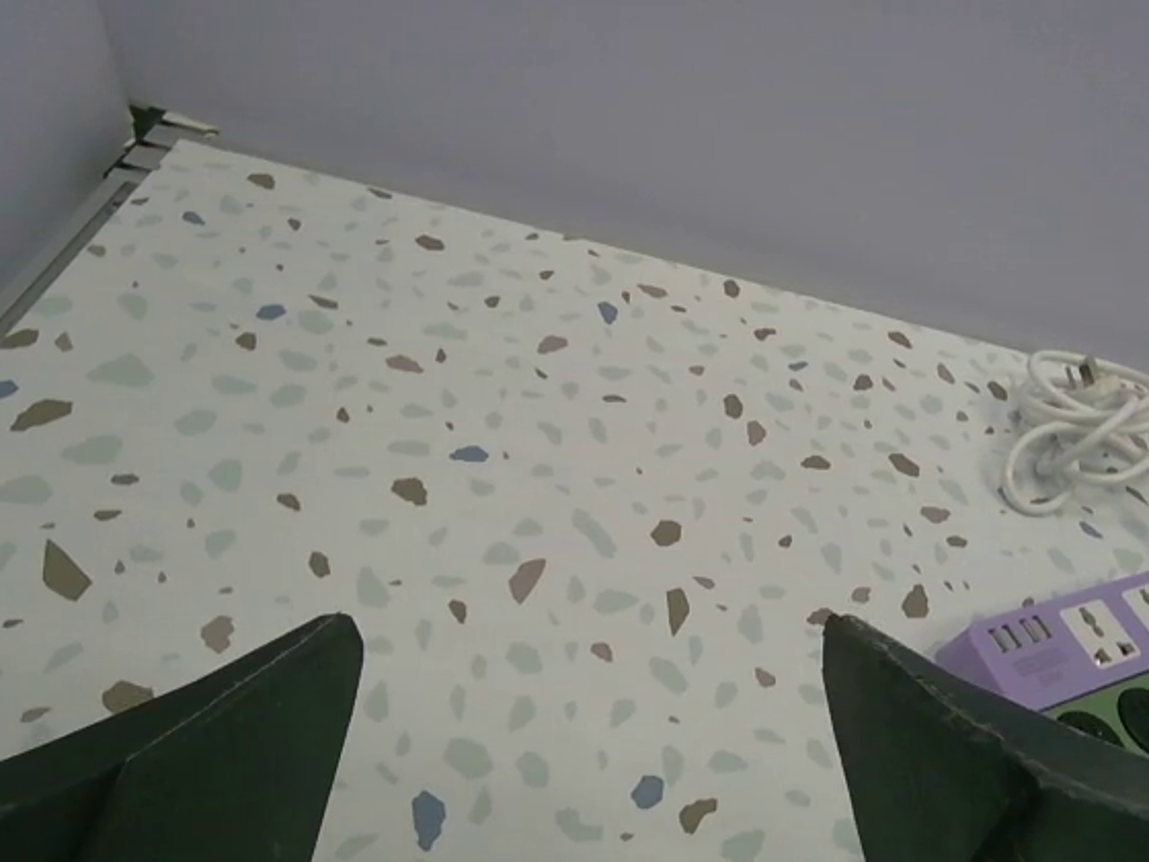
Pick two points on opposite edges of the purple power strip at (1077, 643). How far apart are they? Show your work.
True size ≈ 5.0 cm
Edges: (1064, 597), (1091, 690)
Apparent size = sqrt((1091 - 1064)^2 + (690 - 597)^2) = 97 px
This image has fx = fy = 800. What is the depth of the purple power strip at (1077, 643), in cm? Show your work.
Depth = focal length * true size / apparent size = 800 * 5.0 / 97 = 41.2 cm
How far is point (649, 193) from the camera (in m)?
0.567
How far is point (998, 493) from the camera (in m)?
0.499
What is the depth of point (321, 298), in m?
0.461
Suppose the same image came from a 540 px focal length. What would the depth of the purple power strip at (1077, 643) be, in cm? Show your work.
Depth = focal length * true size / apparent size = 540 * 5.0 / 97 = 27.8 cm
